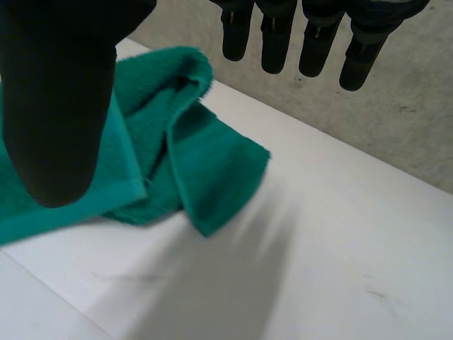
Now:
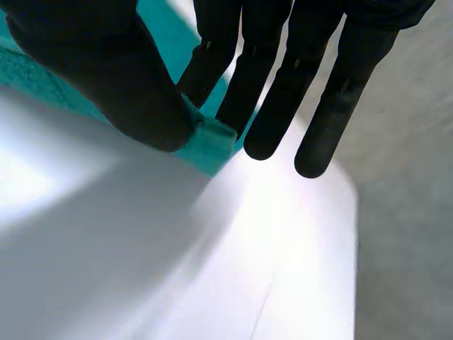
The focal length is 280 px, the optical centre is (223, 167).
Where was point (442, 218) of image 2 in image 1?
out of view
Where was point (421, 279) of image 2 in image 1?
out of view
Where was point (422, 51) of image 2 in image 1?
out of view
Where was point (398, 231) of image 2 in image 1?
out of view
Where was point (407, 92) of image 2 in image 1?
out of view
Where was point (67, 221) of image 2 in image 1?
out of view
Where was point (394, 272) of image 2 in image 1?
out of view
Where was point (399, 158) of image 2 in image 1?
out of view
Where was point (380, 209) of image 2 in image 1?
out of view
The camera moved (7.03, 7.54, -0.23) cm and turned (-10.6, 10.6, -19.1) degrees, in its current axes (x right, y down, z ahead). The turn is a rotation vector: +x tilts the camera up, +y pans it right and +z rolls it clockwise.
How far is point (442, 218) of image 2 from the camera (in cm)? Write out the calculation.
Same point in image 1: out of view, so can't triangulate
Depth ~ 56.4 cm
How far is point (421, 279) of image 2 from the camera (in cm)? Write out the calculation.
Same point in image 1: out of view, so can't triangulate
Depth ~ 62.6 cm
